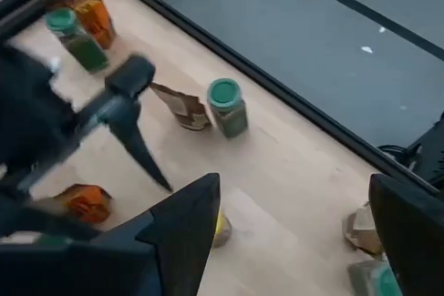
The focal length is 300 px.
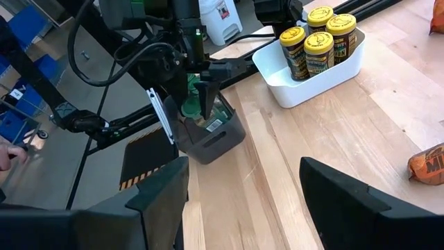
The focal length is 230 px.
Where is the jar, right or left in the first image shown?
Left.

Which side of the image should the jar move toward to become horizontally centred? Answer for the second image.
Left.

